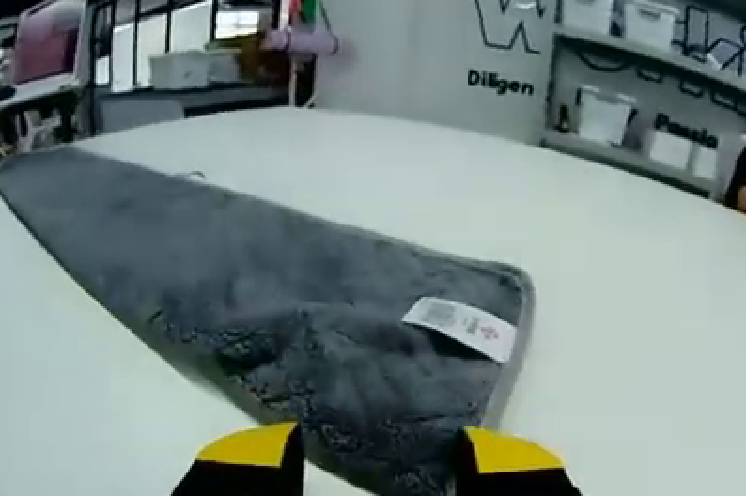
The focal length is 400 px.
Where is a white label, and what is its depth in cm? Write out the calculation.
Position in the image: (480, 329)
Opposite edges: (415, 304), (512, 345)
Apparent size = √((512 - 415)² + (345 - 304)²) = 105 px
Real size ≈ 5.2 cm
Distance = focal length · real size / apparent size = 400 · 5.2 / 105 = 19.8 cm
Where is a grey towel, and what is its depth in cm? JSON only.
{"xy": [282, 301], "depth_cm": 19.0}
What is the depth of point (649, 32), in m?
1.314
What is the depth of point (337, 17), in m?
2.458
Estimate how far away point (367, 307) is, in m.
0.195
